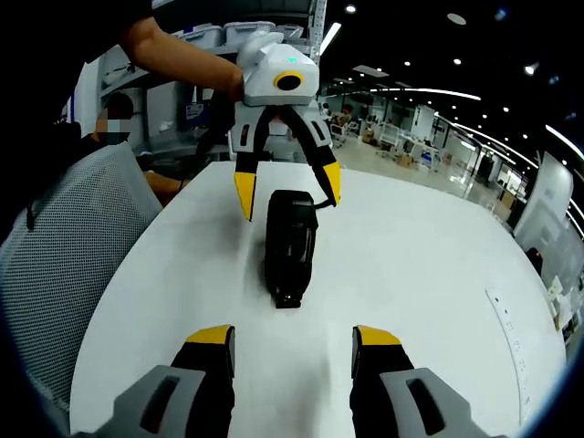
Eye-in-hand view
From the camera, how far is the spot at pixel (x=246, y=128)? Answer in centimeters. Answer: About 18.2 cm.
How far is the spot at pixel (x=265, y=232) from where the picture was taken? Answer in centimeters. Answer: Its depth is about 26.8 cm.
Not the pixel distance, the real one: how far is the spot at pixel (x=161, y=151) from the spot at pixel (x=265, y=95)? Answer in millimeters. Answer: Somewhere around 1172 mm.
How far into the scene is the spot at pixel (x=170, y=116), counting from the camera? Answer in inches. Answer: 67.2 in.
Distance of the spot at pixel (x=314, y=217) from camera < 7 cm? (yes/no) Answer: no
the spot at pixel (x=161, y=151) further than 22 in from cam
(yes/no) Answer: yes
